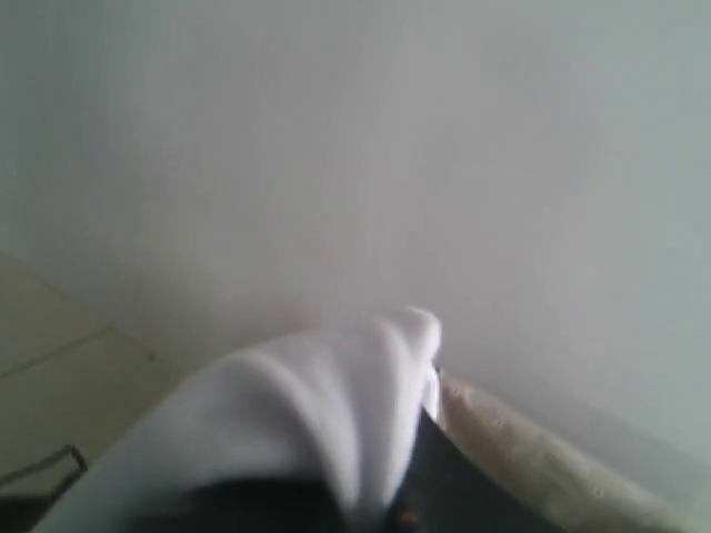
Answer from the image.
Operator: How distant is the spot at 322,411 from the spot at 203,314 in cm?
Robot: 57.8
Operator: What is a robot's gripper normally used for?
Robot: Grasping and moving objects.
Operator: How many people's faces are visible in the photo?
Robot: There are no faces visible in the photo.
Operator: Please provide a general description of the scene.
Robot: The photo is dim and blurry, with a pale, plain surface filling most of the view. A smooth whitish form rises from the bottom, with dark areas beneath it and a beige form to its right. A tan surface crossed by a darker line is visible at the left.
